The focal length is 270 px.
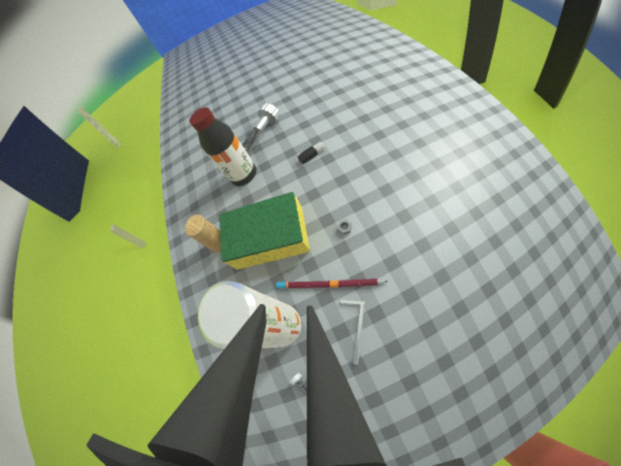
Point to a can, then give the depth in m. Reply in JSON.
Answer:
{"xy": [237, 308], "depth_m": 0.183}

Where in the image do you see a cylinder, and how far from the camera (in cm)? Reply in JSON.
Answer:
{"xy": [204, 232], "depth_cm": 31.2}

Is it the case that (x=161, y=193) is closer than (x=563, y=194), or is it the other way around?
(x=563, y=194)

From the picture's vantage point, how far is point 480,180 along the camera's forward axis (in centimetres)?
31.4

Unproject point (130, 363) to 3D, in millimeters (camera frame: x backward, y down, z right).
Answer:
(-1320, 862, -1189)

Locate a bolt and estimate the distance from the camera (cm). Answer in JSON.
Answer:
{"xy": [299, 382], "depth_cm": 26.4}

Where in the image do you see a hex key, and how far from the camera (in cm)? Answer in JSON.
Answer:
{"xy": [359, 325], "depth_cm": 28.0}

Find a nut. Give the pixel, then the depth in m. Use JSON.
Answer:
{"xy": [344, 223], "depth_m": 0.332}

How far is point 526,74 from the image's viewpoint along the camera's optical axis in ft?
4.931

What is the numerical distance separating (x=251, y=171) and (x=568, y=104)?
2.672m

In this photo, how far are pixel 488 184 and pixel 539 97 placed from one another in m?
2.204

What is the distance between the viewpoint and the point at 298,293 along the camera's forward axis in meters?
0.315

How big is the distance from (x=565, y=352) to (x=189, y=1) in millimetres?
1366

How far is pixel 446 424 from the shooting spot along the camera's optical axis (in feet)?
0.704

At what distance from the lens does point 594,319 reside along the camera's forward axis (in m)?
0.196

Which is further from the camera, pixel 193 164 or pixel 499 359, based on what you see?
pixel 193 164

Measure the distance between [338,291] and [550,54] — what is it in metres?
2.345

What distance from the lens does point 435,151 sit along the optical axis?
1.137 feet

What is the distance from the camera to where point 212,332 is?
0.180m

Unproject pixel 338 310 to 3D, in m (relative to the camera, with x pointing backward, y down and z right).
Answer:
(-0.297, 0.089, 0.032)

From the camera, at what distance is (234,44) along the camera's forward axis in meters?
0.639

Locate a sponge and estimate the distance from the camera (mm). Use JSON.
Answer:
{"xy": [263, 232], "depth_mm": 311}

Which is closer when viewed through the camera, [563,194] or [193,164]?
[563,194]
